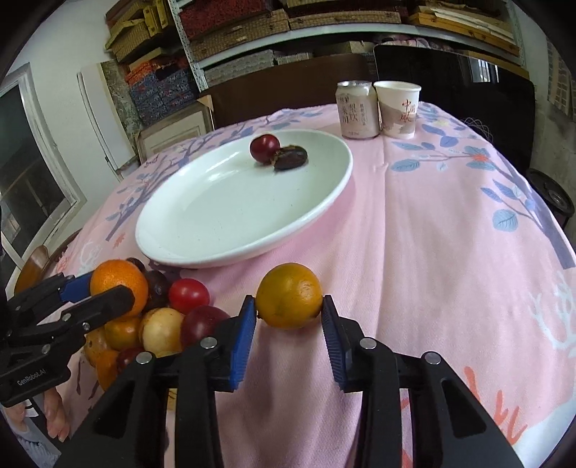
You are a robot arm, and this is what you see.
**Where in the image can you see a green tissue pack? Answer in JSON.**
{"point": null}

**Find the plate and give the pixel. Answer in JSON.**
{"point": [215, 215]}

